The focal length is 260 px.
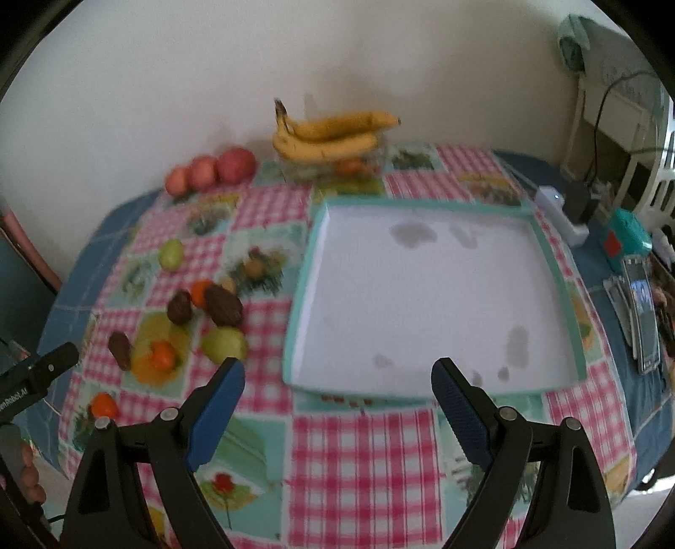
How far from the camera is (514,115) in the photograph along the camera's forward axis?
0.367 metres

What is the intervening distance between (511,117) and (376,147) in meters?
0.350

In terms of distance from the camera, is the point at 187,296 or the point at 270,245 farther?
the point at 270,245

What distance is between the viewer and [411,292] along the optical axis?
260 mm

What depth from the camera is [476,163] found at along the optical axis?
40.4cm

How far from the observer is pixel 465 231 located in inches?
11.65

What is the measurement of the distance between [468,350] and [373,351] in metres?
0.091

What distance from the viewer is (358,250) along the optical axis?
0.984 ft

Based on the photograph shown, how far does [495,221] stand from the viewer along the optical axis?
0.959 feet

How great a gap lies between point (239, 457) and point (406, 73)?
24.49 inches

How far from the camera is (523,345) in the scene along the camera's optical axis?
20.5 cm

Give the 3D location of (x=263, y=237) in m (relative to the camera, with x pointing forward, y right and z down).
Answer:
(0.339, -0.100, -0.072)

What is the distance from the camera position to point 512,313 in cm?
22.6

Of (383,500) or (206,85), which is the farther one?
(206,85)

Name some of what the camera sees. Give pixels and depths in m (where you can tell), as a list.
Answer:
- teal-rimmed white tray (561, 279)
- clear box (329, 169)
- phone (641, 313)
- teal box (629, 237)
- white charger (550, 199): 0.295 m

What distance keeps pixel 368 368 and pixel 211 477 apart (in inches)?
7.20

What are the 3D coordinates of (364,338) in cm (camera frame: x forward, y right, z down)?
(23.8, 2.7, 4.5)

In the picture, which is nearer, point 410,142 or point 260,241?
point 260,241
